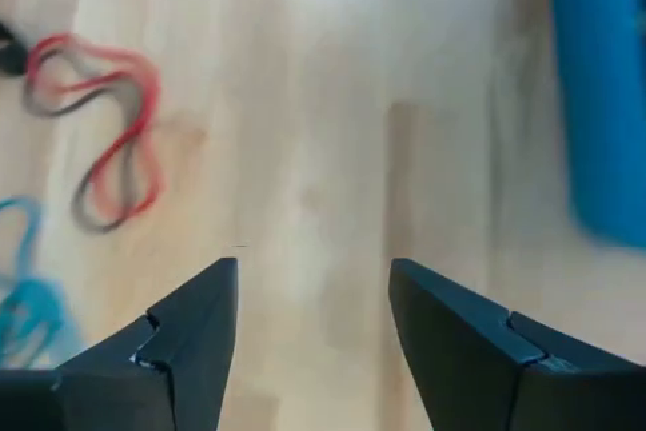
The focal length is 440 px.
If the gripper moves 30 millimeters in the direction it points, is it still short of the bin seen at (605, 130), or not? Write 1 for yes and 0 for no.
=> 1
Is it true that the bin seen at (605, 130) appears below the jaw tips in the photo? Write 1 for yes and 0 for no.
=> 0.
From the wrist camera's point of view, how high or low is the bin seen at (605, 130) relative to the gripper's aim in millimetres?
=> It's 29 millimeters up.
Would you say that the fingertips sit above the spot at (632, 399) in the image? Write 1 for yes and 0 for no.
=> 1.
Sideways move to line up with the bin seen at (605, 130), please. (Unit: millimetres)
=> Estimate: 102 millimeters to the right.
